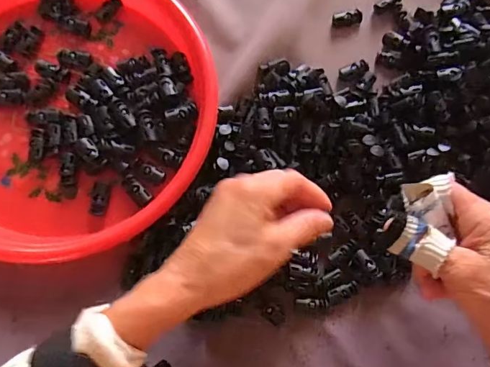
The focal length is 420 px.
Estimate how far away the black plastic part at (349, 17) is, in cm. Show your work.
Edge pixels: (331, 21), (362, 16)
Actual span ≈ 3.0 cm
Span in pixels = √((362 - 331)² + (21 - 16)²) = 31 px
Depth = focal length × actual span / span in pixels = 420 × 3.0 / 31 = 40.6 cm
